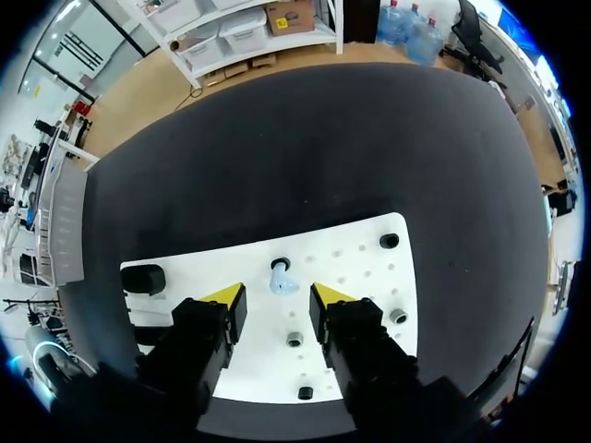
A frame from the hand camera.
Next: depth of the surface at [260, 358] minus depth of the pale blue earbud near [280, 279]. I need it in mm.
The surface at [260, 358] is 21 mm farther back.

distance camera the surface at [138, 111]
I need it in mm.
1386 mm or so.

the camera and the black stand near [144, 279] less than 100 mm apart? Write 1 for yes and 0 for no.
0

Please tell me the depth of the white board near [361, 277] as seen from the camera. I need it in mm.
Maybe 126 mm.

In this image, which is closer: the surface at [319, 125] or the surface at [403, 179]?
That would be the surface at [403, 179].

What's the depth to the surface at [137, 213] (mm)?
183 mm or so.

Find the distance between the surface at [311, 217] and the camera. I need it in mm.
Depth: 147 mm.

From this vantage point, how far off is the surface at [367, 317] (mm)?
Estimated at 70 mm.

